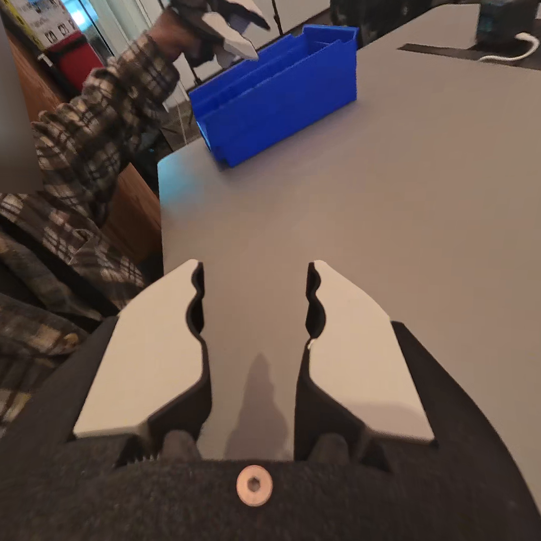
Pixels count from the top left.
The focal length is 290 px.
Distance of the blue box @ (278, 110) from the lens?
About 519 millimetres.
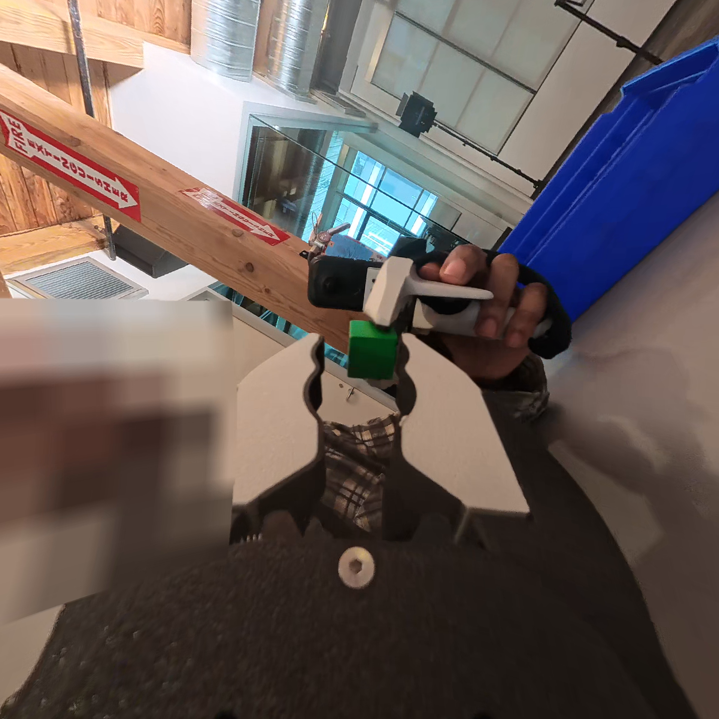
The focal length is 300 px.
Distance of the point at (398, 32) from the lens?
About 3750 millimetres.
